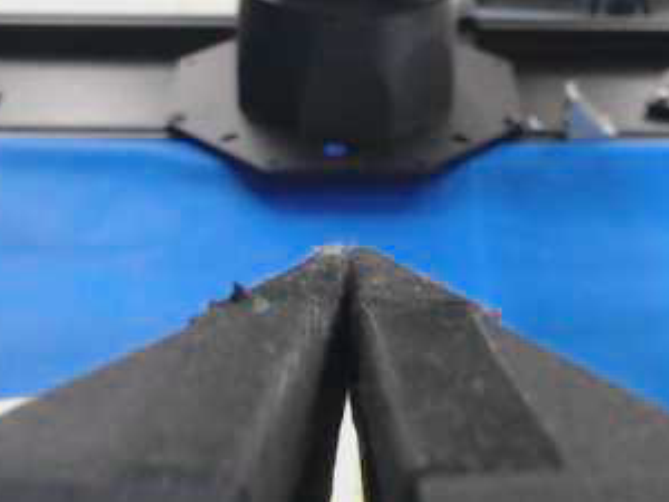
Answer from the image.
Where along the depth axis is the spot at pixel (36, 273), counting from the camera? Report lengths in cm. The spot at pixel (36, 273) sits about 70.3 cm away.
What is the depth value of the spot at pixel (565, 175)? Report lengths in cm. Depth: 79.4 cm.
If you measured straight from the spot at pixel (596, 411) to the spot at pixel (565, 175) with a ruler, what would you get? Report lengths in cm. Just about 72.3 cm.
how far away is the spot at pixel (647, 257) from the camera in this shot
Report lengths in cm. It's 71.9 cm away.
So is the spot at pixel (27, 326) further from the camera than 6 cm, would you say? Yes
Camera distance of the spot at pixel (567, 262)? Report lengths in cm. I'd say 71.6 cm.
